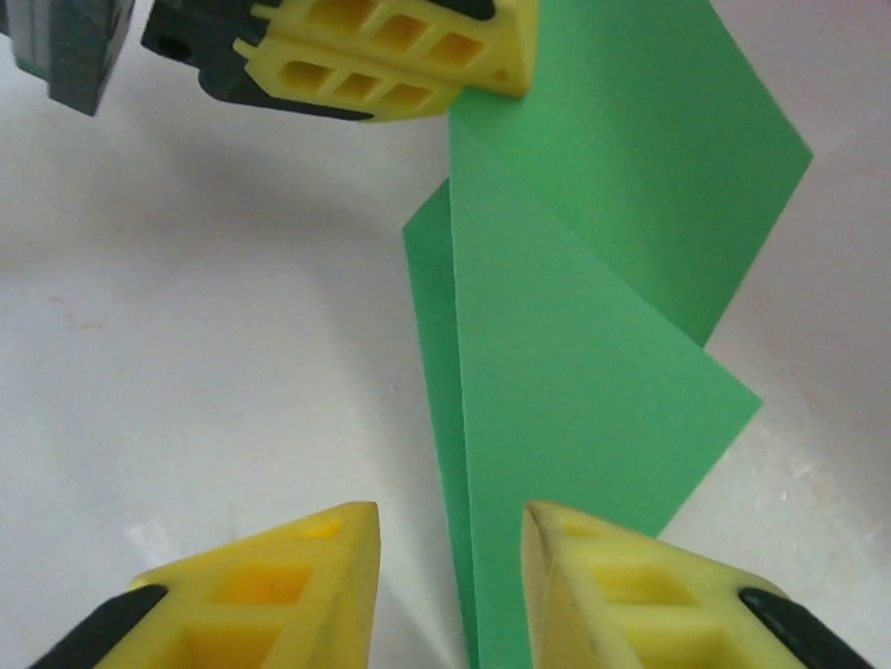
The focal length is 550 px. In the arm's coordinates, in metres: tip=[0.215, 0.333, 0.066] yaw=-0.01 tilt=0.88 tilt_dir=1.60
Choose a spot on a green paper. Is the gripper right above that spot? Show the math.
Green paper: pixel (648, 133)
Where the gripper would land: (458, 544)
Error right in the picture ~ 0.053 m
Error up in the picture ~ 0.105 m
Picture right, in the arm's axes = (cos(yaw), sin(yaw)) = (cos(-0.01), sin(-0.01)) = (1.000, -0.010)
Picture up, in the arm's axes = (-sin(yaw), cos(yaw)) = (0.010, 1.000)
Move = error right * picture right + error up * picture up = 0.053 * (1.000, -0.010) + 0.105 * (0.010, 1.000) = (0.054, 0.104) m
Goal = tip + move = (0.215, 0.333) + (0.054, 0.104) = (0.269, 0.437) m
Length of the move = sqrt(0.054**2 + 0.104**2) = 0.117 m
Lined up (within 0.02 m)? 0.117 >= 0.02, so no
